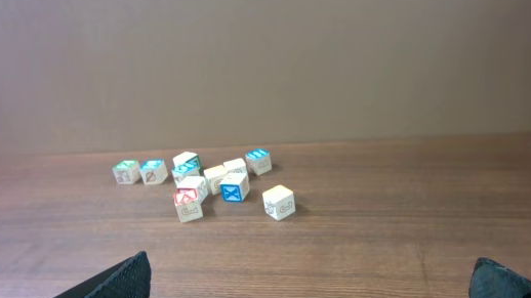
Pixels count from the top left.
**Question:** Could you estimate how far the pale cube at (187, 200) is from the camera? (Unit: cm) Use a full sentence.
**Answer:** The camera sees the pale cube at (187, 200) at a depth of 43.4 cm.

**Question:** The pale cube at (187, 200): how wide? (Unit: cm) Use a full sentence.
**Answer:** The estimated width of the pale cube at (187, 200) is 3.0 cm.

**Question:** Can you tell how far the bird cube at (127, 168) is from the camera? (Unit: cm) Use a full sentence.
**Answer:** From the lens, the bird cube at (127, 168) is about 54.8 cm away.

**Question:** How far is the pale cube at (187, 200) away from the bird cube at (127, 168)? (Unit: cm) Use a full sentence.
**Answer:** A straight line from the pale cube at (187, 200) to the bird cube at (127, 168) would be 18.6 cm long.

